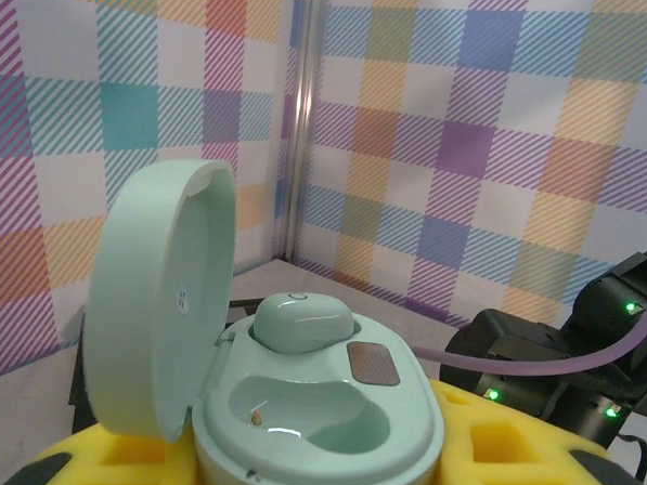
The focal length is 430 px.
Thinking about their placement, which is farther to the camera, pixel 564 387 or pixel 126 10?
pixel 126 10

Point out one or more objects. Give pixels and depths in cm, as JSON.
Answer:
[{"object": "mint bud", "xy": [302, 320], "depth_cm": 8.2}]

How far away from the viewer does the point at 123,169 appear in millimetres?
594

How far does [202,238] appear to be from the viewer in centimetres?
9.0

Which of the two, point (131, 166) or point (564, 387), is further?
point (131, 166)

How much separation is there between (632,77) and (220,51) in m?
0.615

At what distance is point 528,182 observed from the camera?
71.3 centimetres

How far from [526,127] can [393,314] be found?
0.384 meters

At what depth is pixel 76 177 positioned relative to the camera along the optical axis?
0.540 meters

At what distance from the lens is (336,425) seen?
67 millimetres

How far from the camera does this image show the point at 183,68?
0.633 meters

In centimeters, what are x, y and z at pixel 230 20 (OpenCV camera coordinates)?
(-15.1, -35.9, 68.2)

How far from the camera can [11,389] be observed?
482 millimetres

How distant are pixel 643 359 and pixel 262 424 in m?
0.285

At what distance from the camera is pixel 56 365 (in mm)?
530

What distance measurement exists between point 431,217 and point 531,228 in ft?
0.568

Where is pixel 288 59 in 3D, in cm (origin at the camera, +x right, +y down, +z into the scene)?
(-6.8, -36.0, 83.4)

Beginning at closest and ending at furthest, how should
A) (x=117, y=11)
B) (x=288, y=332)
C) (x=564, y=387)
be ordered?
(x=288, y=332)
(x=564, y=387)
(x=117, y=11)
